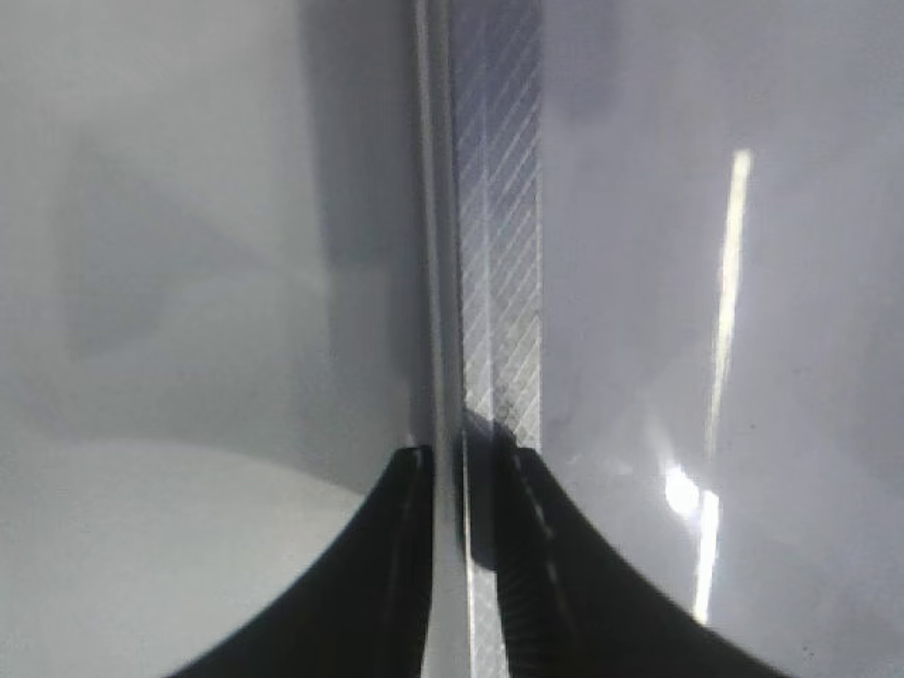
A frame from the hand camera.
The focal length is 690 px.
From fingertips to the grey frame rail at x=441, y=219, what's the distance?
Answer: roughly 5 centimetres
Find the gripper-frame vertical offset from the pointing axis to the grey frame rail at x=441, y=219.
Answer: up 5 centimetres
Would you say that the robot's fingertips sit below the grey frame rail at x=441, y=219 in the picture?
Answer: yes
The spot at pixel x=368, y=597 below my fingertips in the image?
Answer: yes
